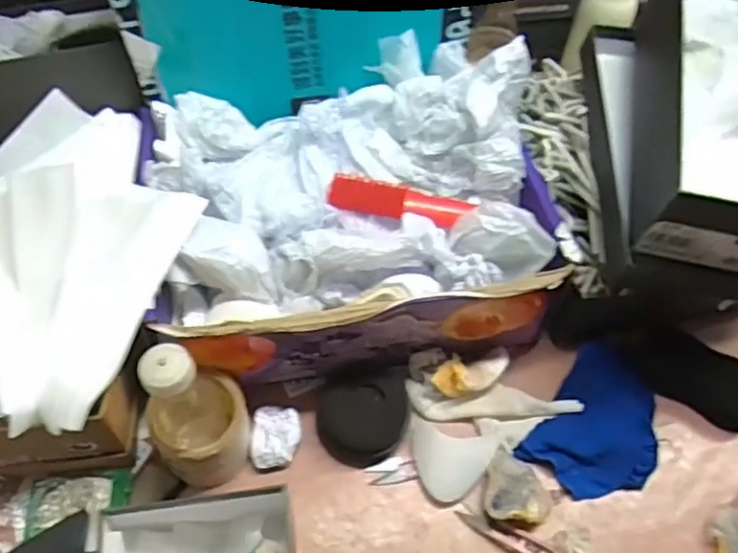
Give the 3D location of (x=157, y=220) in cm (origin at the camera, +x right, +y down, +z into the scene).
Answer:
(-19.8, -5.2, 60.1)

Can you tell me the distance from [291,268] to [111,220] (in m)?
0.18

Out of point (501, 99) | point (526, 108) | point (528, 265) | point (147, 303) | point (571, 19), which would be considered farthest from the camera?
point (571, 19)

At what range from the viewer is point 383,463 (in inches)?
25.53

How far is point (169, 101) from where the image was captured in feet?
2.31

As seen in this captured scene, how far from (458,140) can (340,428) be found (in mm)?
313

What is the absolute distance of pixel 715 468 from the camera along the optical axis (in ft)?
2.14

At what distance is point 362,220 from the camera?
0.67 metres

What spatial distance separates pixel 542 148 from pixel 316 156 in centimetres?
24.1

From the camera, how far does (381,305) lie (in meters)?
0.58

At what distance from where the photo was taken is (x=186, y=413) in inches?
23.06

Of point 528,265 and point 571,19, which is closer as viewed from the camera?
point 528,265

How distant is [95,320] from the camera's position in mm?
570

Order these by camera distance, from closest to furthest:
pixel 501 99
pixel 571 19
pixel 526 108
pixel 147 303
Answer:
pixel 147 303
pixel 501 99
pixel 526 108
pixel 571 19

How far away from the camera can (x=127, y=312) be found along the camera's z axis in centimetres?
56.9

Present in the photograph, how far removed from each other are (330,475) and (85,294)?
0.29 meters

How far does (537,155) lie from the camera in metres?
0.71

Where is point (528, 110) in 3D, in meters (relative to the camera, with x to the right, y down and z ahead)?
(0.188, -0.196, 0.787)

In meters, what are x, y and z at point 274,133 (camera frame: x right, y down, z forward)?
(-0.105, -0.158, 0.717)

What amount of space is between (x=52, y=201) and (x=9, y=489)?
0.934ft

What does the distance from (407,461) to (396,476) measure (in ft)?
0.06

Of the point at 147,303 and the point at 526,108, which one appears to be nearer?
the point at 147,303
